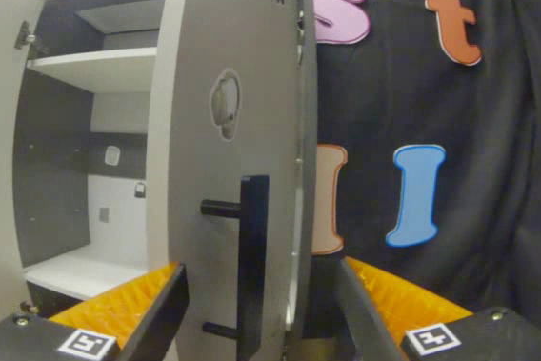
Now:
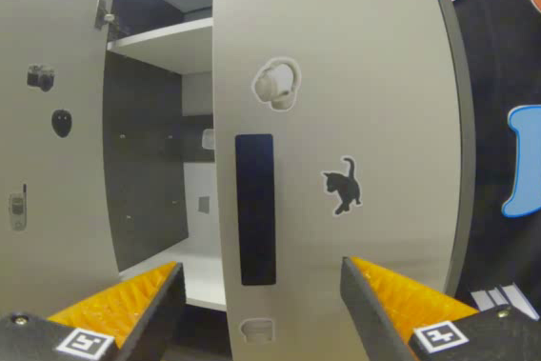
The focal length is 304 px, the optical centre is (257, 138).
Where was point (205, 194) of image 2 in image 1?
[105, 205]
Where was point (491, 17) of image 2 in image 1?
[392, 59]
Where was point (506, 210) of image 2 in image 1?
[390, 240]
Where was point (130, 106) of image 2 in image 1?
[40, 120]
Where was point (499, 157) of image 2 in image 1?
[383, 192]
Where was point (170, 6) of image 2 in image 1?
[93, 28]
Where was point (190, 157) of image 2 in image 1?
[94, 170]
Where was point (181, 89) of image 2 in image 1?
[92, 106]
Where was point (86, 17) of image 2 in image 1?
[8, 37]
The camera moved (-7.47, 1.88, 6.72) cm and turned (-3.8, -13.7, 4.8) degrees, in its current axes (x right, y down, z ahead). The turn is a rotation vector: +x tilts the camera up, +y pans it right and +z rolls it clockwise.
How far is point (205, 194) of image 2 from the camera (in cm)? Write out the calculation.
In image 1: (105, 205)
Lens distortion: too large to triangulate
Estimated depth ≈ 66.9 cm
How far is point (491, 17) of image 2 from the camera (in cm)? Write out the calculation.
In image 1: (392, 59)
Lens distortion: too large to triangulate
Estimated depth ≈ 48.6 cm
